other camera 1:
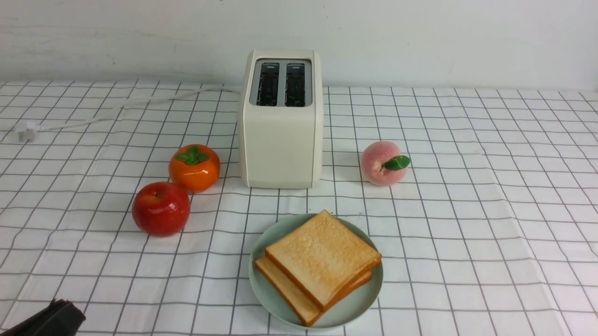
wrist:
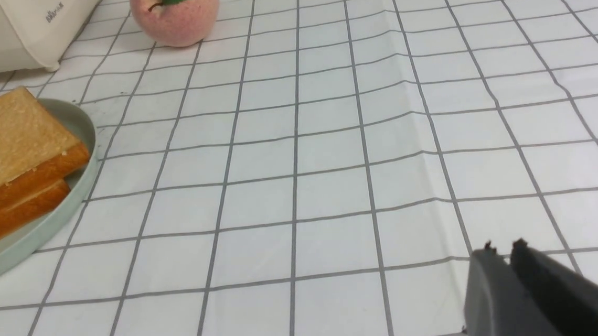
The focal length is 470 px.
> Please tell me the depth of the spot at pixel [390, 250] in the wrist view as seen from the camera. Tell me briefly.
Somewhere near 10.2 inches.
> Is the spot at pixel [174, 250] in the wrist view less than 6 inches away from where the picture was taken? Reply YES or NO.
NO.
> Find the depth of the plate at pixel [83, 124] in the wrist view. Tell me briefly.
About 14.8 inches.
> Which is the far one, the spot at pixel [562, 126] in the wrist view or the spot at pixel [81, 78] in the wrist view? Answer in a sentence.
I'd go with the spot at pixel [81, 78] in the wrist view.
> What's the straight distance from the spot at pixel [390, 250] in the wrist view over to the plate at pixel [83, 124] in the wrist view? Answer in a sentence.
I get 10.2 inches.
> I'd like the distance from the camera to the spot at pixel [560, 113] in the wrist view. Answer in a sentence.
That's 12.2 inches.
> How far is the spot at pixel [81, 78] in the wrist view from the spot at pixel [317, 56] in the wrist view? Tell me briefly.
Somewhere around 8.8 inches.
